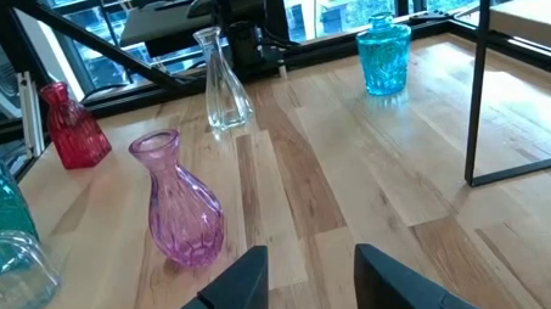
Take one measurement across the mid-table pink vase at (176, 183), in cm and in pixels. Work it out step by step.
Actual size: about 11.4 cm
Edges: (162, 130), (199, 268)
Size in pixels = sqrt((199 - 162)^2 + (268 - 130)^2) = 143 px
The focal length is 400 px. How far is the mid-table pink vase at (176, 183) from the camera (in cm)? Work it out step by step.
Distance from the camera = focal length * actual size / size in pixels = 400 * 11.4 / 143 = 31.9 cm
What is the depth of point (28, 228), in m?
0.37
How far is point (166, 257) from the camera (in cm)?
35.3
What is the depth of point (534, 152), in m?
0.37
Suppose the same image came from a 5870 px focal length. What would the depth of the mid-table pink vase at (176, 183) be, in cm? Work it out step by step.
Distance from the camera = focal length * actual size / size in pixels = 5870 * 11.4 / 143 = 468.0 cm
